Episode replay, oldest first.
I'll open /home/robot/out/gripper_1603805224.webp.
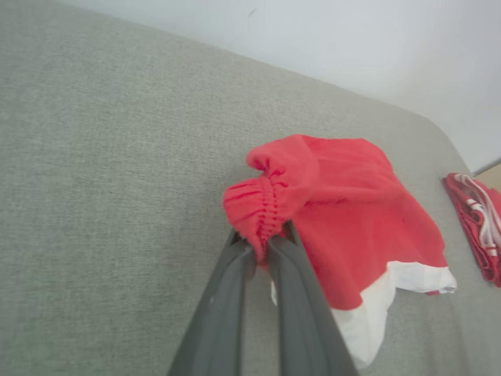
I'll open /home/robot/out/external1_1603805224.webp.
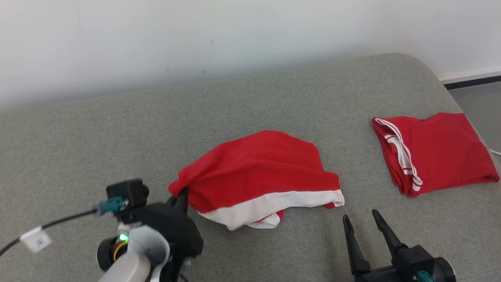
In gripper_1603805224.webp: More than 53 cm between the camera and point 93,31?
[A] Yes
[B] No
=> [B] No
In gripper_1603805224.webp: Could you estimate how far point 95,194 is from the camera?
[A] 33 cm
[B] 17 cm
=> [B] 17 cm
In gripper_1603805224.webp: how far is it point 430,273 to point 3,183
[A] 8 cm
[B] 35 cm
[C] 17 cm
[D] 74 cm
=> [B] 35 cm
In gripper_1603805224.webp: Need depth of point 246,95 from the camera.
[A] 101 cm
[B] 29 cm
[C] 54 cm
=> [B] 29 cm
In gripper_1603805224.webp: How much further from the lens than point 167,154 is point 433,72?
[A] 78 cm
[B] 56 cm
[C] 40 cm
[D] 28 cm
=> [C] 40 cm
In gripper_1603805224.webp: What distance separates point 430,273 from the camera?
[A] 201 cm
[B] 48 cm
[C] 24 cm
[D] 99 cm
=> [C] 24 cm
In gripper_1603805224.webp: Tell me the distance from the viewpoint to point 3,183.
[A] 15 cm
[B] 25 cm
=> [A] 15 cm
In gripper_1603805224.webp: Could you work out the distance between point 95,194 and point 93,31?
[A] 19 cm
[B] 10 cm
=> [A] 19 cm
